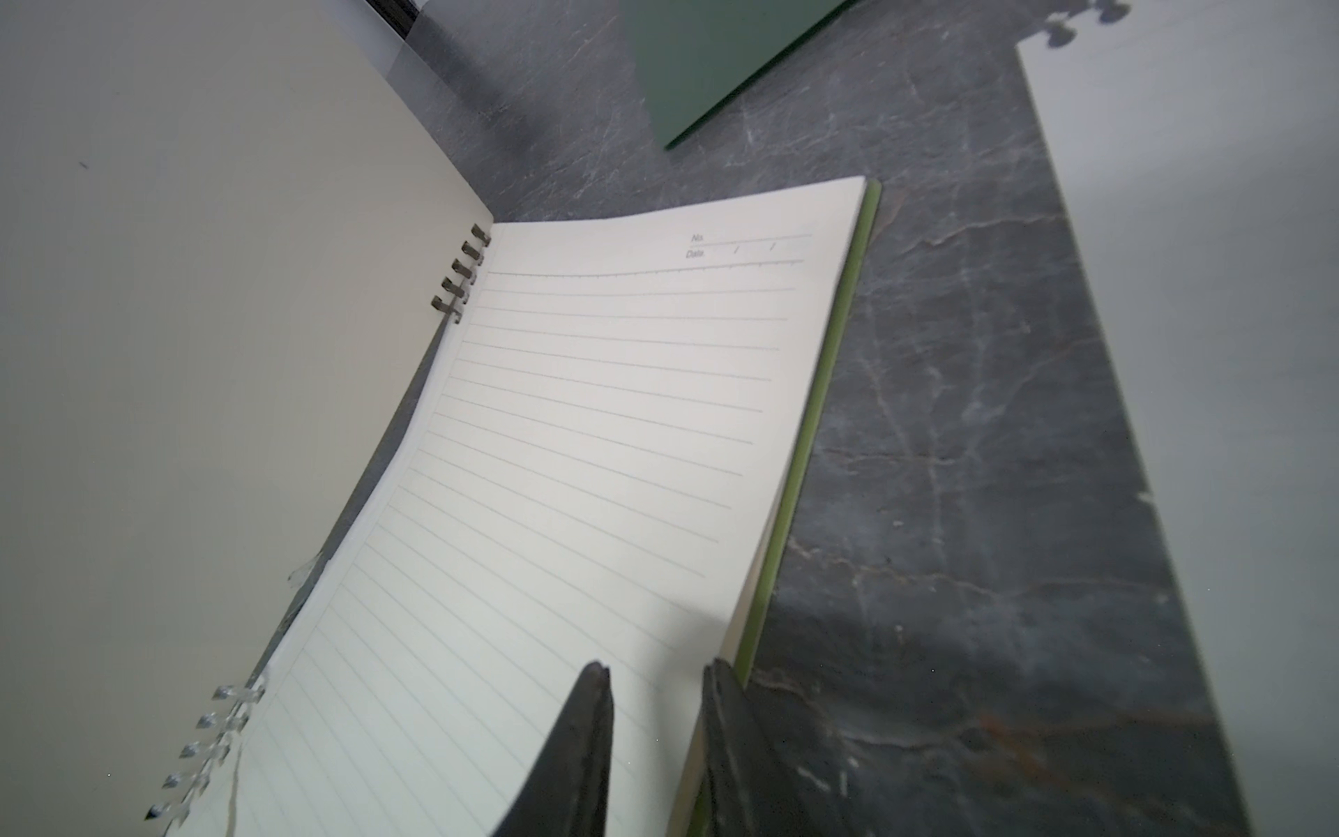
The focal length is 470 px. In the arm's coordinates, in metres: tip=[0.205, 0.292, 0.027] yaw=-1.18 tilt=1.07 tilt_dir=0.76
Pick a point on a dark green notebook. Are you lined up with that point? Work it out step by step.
Dark green notebook: at (704, 44)
Spot straight below the gripper: (699, 685)
Offset right in the image ≈ 0.016 m
Offset up in the image ≈ 0.225 m
Image right, in the arm's axes = (cos(yaw), sin(yaw)) = (cos(-1.18), sin(-1.18)) = (0.381, -0.925)
Image up, in the arm's axes = (-sin(yaw), cos(yaw)) = (0.925, 0.381)
Move = offset right × image right + offset up × image up = 0.016 × (0.381, -0.925) + 0.225 × (0.925, 0.381) = (0.214, 0.071) m
Goal = tip + move = (0.205, 0.292) + (0.214, 0.071) = (0.419, 0.363) m
Distance to move = √(0.214² + 0.071²) = 0.225 m
Lined up (within 0.02 m)? 0.225 ≥ 0.02, so no
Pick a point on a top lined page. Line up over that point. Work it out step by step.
Top lined page: at (555, 536)
Spot straight below the gripper: (699, 685)
Offset right in the image ≈ -0.046 m
Offset up in the image ≈ 0.037 m
Image right, in the arm's axes = (cos(yaw), sin(yaw)) = (cos(-1.18), sin(-1.18)) = (0.381, -0.925)
Image up, in the arm's axes = (-sin(yaw), cos(yaw)) = (0.925, 0.381)
Move = offset right × image right + offset up × image up = -0.046 × (0.381, -0.925) + 0.037 × (0.925, 0.381) = (0.017, 0.057) m
Goal = tip + move = (0.205, 0.292) + (0.017, 0.057) = (0.222, 0.349) m
Distance to move = √(0.017² + 0.057²) = 0.059 m
Lined up to begin with (within 0.02 m)? 0.059 ≥ 0.02, so no
